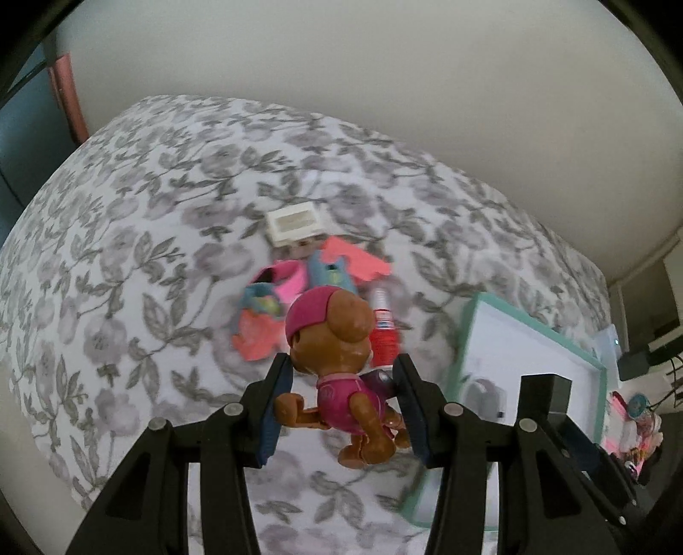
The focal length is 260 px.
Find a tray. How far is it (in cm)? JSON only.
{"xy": [534, 329], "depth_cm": 24.7}
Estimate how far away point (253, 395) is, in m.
0.086
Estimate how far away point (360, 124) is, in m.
0.412
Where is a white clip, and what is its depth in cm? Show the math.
Pixel: (295, 222)
Opposite edges: (267, 232), (319, 215)
Apparent size = √((319 - 267)² + (232 - 215)²) = 55 px
True size ≈ 5.5 cm
Distance = focal length × true size / apparent size = 260 × 5.5 / 55 = 26.0 cm
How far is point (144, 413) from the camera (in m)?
0.173
